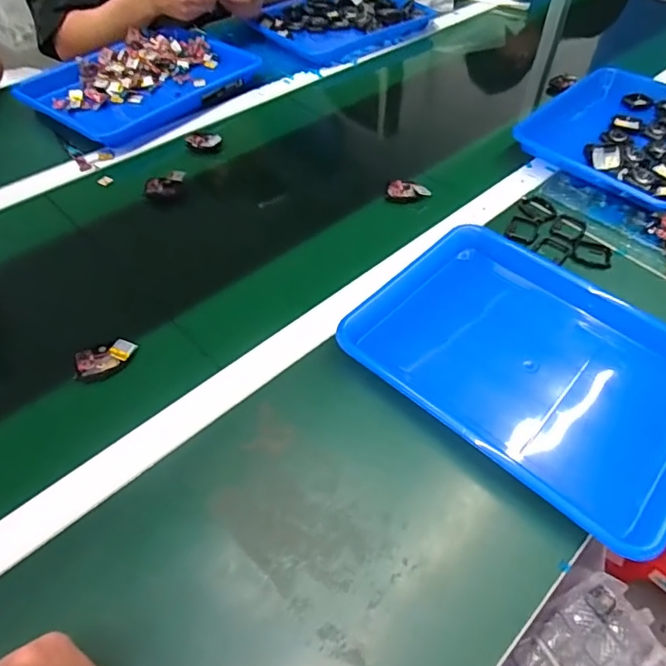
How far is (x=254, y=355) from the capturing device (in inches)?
20.40

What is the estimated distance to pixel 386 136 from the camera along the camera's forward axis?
231.6 cm

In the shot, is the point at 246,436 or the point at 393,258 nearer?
the point at 246,436

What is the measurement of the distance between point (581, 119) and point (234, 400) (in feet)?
2.453

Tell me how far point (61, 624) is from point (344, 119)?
2226 mm

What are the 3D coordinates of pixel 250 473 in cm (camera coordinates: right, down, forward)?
(-7.0, 12.1, 44.4)

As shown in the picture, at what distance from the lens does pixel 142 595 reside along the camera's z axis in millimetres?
383

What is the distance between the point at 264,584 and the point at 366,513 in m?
0.096

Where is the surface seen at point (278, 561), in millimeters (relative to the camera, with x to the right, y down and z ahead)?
(-42, 177, 400)

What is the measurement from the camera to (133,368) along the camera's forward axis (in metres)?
0.522

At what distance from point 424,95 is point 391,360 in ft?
6.619

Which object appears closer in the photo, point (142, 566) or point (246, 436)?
point (142, 566)

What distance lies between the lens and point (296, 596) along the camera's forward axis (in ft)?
1.258

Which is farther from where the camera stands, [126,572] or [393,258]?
[393,258]

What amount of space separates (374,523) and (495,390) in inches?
7.14

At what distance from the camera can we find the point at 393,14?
1.004m

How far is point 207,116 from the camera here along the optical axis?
80.9 centimetres

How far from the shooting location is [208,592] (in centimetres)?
38.2

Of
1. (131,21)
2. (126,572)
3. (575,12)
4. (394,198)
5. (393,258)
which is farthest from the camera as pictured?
(575,12)

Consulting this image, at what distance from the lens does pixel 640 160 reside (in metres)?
0.684

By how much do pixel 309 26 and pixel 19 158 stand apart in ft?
1.933

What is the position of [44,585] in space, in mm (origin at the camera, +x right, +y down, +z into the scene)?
(-213, 187, 392)

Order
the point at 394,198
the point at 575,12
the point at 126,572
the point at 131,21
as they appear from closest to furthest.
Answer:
the point at 126,572
the point at 394,198
the point at 131,21
the point at 575,12
